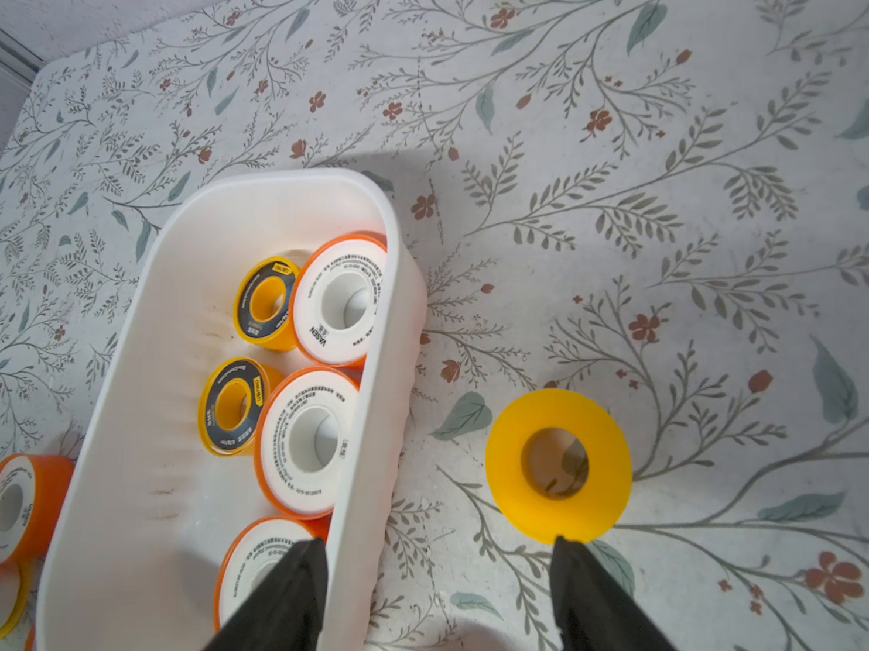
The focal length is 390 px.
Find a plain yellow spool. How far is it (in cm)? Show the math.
Location: (580, 516)
Opposite edges: (487, 470), (630, 461)
Apparent span = sqrt((630 - 487)**2 + (470 - 461)**2) = 143 px
Physical span ~ 5.7 cm
Distance from the camera = focal length * physical span / apparent span = 390 * 5.7 / 143 = 15.5 cm
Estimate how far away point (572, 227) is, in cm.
21.1
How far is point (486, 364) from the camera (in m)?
0.209
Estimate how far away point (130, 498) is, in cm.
22.4
